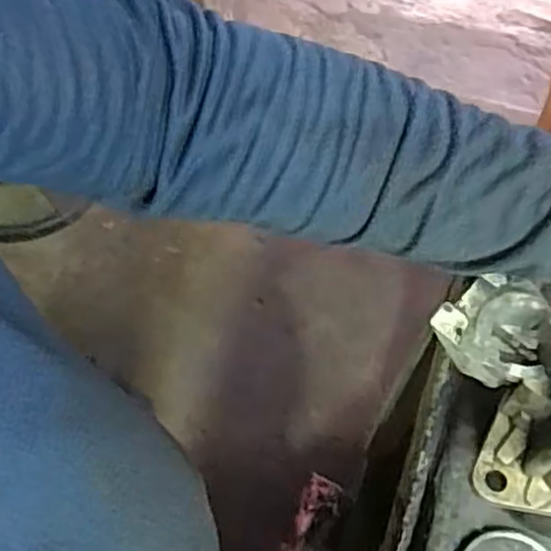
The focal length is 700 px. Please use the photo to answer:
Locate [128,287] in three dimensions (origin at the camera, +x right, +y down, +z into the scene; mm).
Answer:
(-297, 23, 1414)

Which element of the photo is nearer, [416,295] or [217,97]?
[217,97]

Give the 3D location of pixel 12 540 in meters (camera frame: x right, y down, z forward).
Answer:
(-0.098, 0.098, 0.264)

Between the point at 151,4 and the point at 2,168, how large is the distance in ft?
0.324

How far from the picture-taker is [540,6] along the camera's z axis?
2284mm

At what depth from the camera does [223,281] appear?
1427mm

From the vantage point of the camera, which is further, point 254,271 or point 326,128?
point 254,271

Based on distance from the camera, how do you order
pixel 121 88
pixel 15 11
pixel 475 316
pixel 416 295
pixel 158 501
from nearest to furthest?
1. pixel 15 11
2. pixel 121 88
3. pixel 158 501
4. pixel 475 316
5. pixel 416 295

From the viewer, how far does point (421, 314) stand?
4.353 feet

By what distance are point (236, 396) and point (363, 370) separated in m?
0.242

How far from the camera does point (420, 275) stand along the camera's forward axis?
134.6 centimetres

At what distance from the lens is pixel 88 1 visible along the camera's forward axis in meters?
0.287

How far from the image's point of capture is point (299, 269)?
1.417 m

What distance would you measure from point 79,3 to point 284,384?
43.08 inches

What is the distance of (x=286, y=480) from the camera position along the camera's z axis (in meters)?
1.241

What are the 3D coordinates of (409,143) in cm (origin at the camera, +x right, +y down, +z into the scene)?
(6.0, -5.9, 31.4)

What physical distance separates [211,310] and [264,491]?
36.8 cm

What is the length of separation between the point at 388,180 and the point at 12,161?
163 mm

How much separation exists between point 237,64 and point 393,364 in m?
1.048

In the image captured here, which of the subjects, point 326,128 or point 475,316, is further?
point 475,316

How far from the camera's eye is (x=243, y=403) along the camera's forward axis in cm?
131.5

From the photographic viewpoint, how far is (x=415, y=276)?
1.351 meters

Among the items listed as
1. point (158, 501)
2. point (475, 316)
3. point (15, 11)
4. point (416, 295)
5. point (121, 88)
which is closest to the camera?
point (15, 11)
